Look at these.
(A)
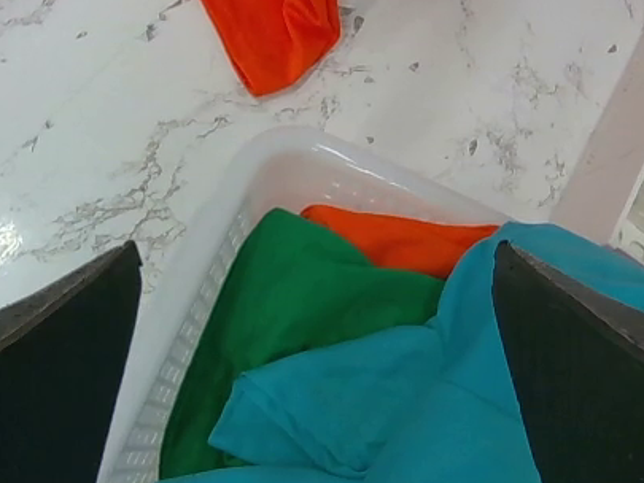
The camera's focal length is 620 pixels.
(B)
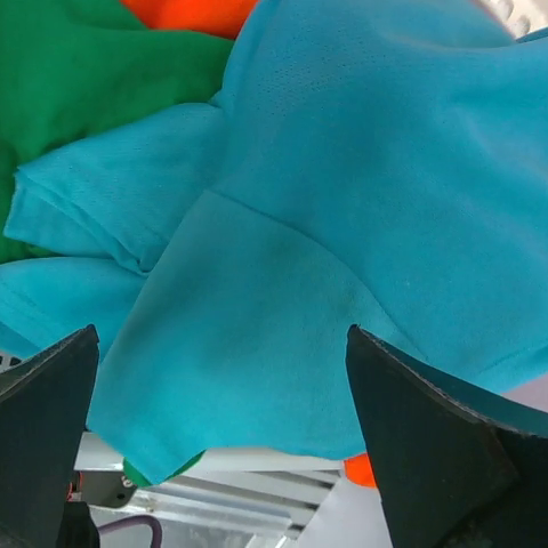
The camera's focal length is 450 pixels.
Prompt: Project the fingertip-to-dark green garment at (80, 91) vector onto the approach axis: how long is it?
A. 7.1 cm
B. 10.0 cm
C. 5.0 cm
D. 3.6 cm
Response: B

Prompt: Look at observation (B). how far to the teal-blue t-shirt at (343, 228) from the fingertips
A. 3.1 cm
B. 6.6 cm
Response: B

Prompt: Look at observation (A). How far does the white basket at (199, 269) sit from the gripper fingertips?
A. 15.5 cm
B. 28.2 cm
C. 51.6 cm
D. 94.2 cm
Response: A

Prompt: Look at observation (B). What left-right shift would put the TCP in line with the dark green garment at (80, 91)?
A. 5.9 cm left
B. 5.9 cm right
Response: A

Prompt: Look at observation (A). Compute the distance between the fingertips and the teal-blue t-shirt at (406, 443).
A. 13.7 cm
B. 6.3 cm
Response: A

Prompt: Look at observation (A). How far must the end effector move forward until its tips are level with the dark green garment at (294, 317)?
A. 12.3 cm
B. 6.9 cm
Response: B

